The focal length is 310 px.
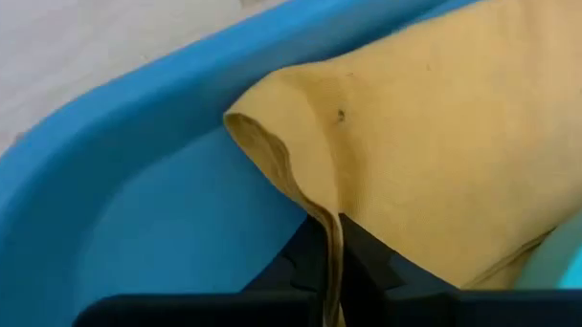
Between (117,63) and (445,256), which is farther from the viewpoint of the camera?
(445,256)

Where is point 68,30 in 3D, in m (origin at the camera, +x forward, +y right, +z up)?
(0.100, -0.071, 0.043)

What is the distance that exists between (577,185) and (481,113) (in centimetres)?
6.3

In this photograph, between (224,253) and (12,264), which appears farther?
(224,253)

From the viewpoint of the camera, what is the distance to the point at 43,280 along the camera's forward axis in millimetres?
86

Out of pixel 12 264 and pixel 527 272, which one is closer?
pixel 12 264

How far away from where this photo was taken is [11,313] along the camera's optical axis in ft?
0.261

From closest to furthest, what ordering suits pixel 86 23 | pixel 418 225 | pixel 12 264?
1. pixel 12 264
2. pixel 86 23
3. pixel 418 225

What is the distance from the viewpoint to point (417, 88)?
129 mm

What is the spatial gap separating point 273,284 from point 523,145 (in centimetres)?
13.9

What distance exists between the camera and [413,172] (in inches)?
4.90

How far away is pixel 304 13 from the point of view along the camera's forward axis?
99mm

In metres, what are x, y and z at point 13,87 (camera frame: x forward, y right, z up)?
(0.094, -0.084, 0.023)

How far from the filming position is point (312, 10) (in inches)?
3.93

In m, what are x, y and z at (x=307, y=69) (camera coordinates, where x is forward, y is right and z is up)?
(0.113, 0.006, 0.034)

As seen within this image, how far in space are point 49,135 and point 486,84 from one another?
0.162 m

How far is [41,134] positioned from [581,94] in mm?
217

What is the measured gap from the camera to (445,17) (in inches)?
5.31

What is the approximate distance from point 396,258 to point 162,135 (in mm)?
76

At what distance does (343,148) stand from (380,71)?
36 mm

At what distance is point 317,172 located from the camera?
0.107 metres

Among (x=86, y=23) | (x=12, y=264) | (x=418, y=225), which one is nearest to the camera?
(x=12, y=264)

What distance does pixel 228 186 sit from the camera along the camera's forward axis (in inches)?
4.27
